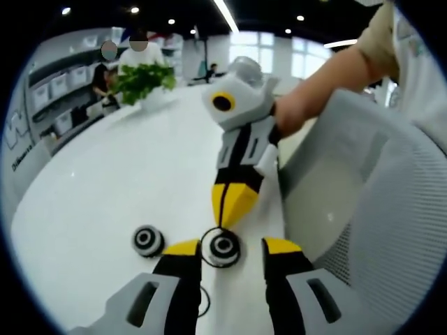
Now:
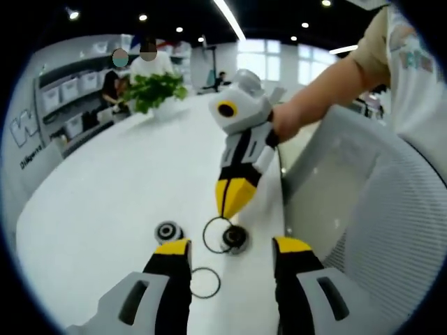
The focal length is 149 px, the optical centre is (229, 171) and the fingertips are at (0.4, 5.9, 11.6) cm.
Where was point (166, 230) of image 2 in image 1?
[144, 237]
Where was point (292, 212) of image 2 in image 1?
[288, 212]
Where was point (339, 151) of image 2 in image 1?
[345, 142]
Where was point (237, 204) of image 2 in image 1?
[237, 212]
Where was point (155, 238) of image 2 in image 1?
[132, 247]
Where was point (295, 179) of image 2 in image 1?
[293, 176]
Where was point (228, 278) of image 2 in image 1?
[219, 294]
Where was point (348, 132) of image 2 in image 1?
[355, 120]
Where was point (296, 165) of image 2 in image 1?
[293, 158]
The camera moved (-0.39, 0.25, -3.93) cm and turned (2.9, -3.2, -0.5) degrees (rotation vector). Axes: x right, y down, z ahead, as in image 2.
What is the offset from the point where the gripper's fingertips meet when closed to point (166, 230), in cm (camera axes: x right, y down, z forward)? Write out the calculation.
Match in image 1: (144, 237)
Lens distortion: too large to triangulate
Depth by eye ~ 19.0 cm
Right of the camera ~ -9.0 cm
Down from the camera ~ 8.5 cm
Offset = (right, down, depth) - fingertips = (-9.0, 8.5, 19.0) - (0.4, 5.9, 11.6) = (-9.4, 2.6, 7.4) cm
Between the fingers? no
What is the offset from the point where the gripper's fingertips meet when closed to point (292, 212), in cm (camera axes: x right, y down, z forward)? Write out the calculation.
Match in image 1: (288, 212)
Lens distortion: too large to triangulate
Depth by eye ~ 25.9 cm
Right of the camera ~ 12.0 cm
Down from the camera ~ 7.8 cm
Offset = (right, down, depth) - fingertips = (12.0, 7.8, 25.9) - (0.4, 5.9, 11.6) = (11.6, 1.9, 14.3) cm
Between the fingers? no
